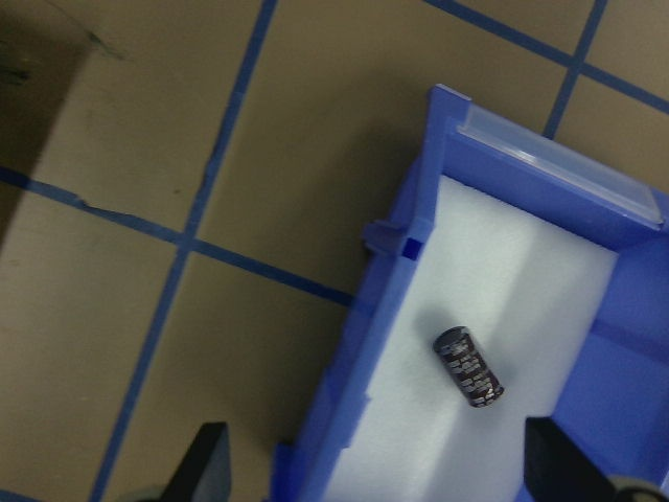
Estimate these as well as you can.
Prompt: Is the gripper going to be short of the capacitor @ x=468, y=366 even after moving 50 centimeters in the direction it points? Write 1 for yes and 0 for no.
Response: 0

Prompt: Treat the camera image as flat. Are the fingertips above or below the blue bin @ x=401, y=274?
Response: The fingertips appear below the blue bin @ x=401, y=274 in the camera image.

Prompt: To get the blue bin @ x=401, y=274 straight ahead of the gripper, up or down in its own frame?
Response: Go up.

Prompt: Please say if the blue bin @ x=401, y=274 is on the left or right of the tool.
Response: Right, no doubt.

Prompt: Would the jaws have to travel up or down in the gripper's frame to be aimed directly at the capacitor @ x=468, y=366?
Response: Go down.

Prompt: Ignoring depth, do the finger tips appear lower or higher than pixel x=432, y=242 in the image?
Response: In the image, the finger tips appear lower than pixel x=432, y=242.

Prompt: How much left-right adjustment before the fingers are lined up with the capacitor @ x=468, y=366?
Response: About 8.8 centimeters right.

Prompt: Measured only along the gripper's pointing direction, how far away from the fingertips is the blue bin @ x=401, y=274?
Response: 10.1 centimeters.

